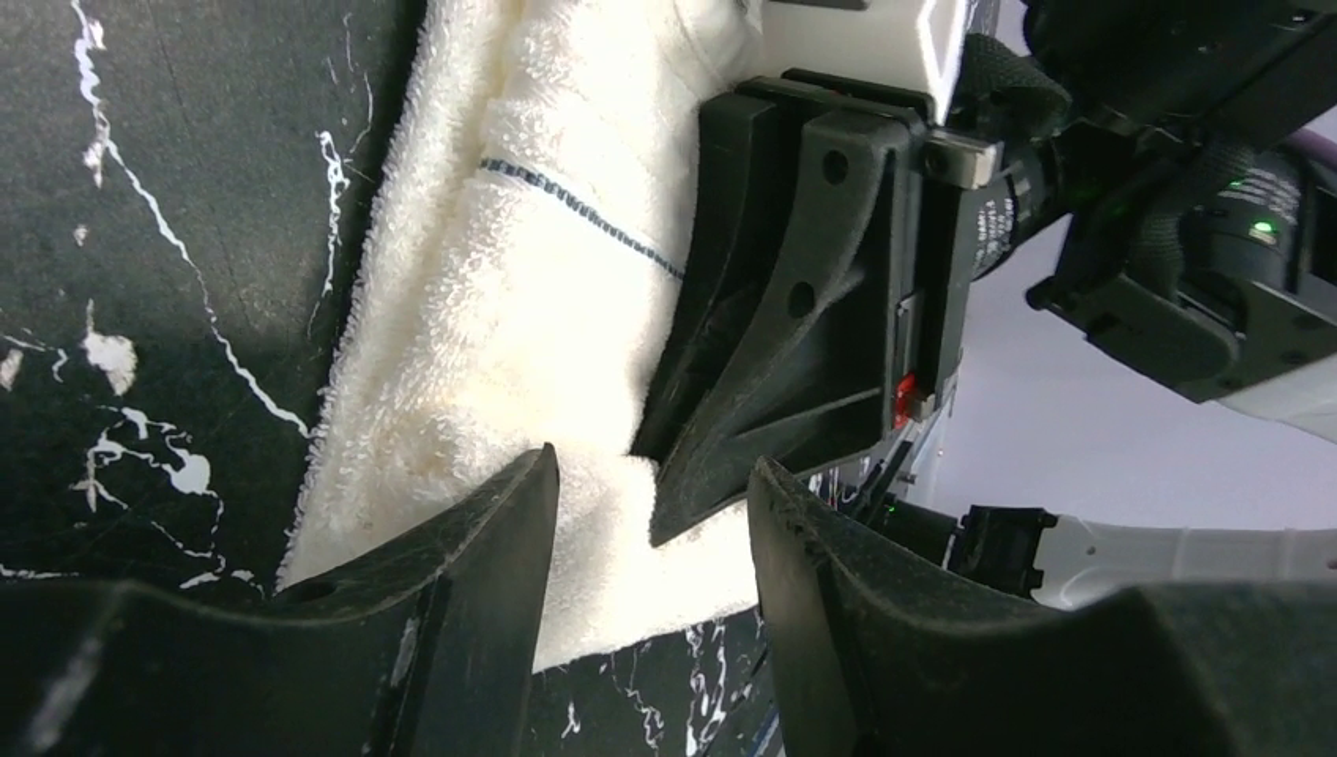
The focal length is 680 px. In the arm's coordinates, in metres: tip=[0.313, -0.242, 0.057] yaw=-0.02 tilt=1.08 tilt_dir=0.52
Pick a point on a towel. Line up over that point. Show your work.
Towel: at (536, 204)
Going straight down, the gripper lands at: (556, 442)
Gap right in the picture ≈ -0.002 m
Gap up in the picture ≈ 0.056 m
Picture right, in the arm's axes = (cos(yaw), sin(yaw)) = (cos(-0.02), sin(-0.02)) = (1.000, -0.020)
Picture up, in the arm's axes = (-sin(yaw), cos(yaw)) = (0.020, 1.000)
Move = gap right × picture right + gap up × picture up = -0.002 × (1.000, -0.020) + 0.056 × (0.020, 1.000) = (-0.001, 0.056) m
New position = tip + move = (0.313, -0.242) + (-0.001, 0.056) = (0.312, -0.186) m
Distance to move = √((-0.001)² + 0.056²) = 0.056 m
Already lined up (within 0.02 m)? 0.056 ≥ 0.02, so no
